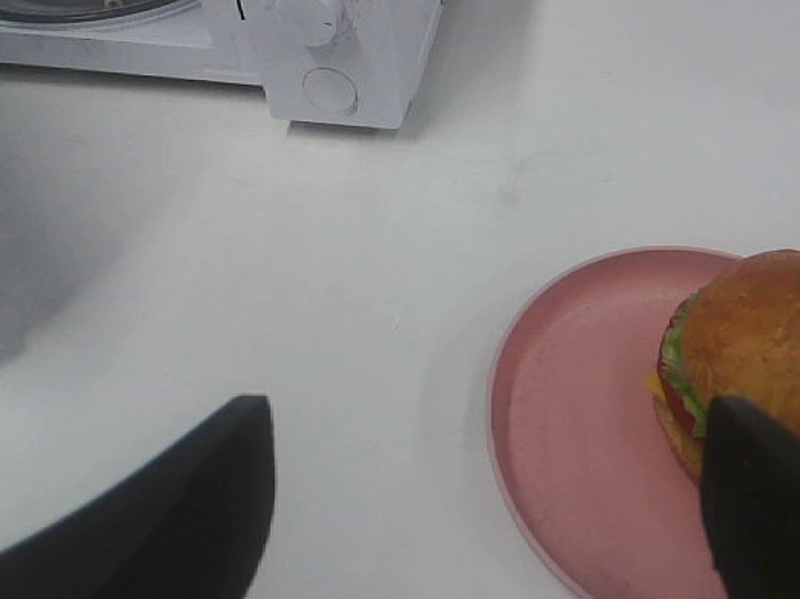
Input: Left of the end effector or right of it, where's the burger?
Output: right
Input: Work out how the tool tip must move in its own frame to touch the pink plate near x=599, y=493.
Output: right: 5.5 centimeters, then down: 16.4 centimeters, then forward: 19.4 centimeters
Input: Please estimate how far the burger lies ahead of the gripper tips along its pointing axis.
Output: 17.6 centimeters
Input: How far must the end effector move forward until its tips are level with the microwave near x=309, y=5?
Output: 36.8 centimeters
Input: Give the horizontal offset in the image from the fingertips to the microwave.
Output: left: 9.8 centimeters
